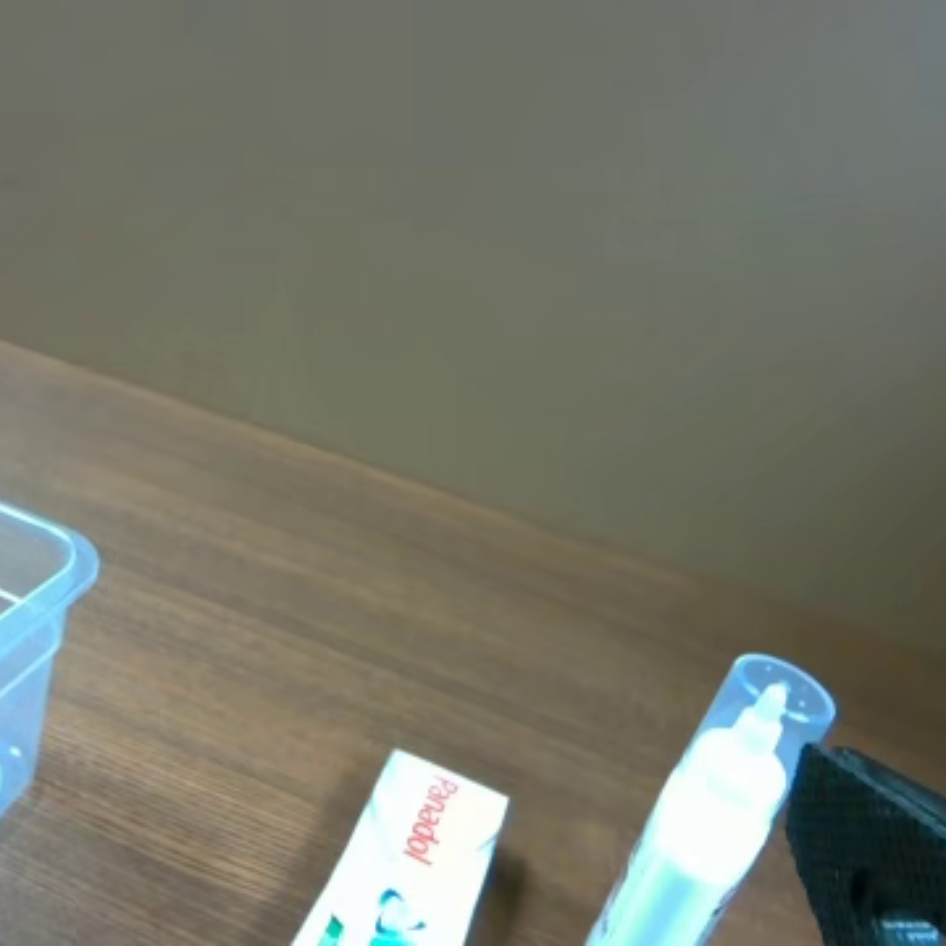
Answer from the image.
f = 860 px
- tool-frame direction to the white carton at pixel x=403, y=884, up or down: down
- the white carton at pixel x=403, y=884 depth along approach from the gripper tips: 0.131 meters
